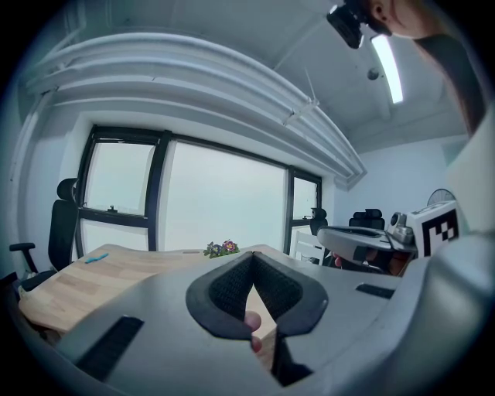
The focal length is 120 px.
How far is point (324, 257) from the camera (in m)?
0.97
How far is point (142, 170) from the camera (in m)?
0.87
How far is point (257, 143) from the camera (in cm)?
116.3
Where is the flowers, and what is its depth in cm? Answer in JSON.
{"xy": [221, 248], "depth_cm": 60.9}
